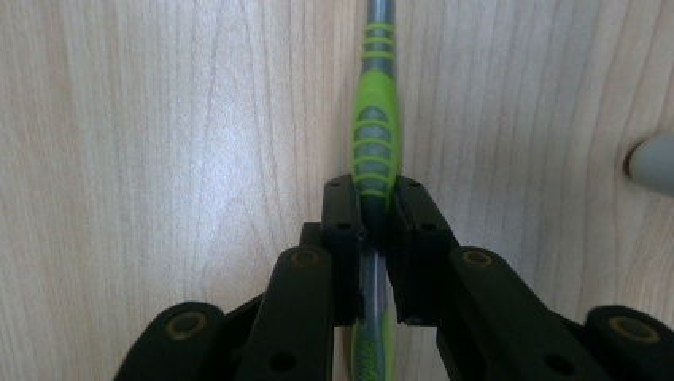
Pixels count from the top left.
* **lens-to-pixel (326,178) distance:** 10.6 cm
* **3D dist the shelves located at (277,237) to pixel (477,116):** shelves not found
* **green toothbrush in frame:** yes
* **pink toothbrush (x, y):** not visible
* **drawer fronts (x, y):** no drawer fronts visible
* **pixel (312,207) z-depth:** 10.9 cm
